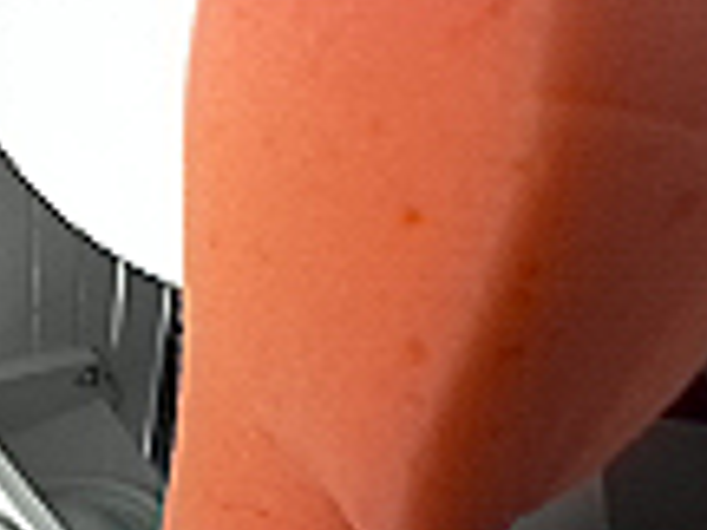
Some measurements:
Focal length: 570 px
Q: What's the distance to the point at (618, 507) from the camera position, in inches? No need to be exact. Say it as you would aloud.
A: Fifteen inches
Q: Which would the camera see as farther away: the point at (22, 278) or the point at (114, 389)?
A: The point at (114, 389)
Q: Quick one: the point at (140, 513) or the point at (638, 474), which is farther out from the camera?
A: The point at (140, 513)
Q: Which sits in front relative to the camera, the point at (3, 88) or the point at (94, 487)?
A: The point at (3, 88)
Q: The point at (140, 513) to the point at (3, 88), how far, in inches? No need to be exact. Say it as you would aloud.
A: Twenty-eight inches
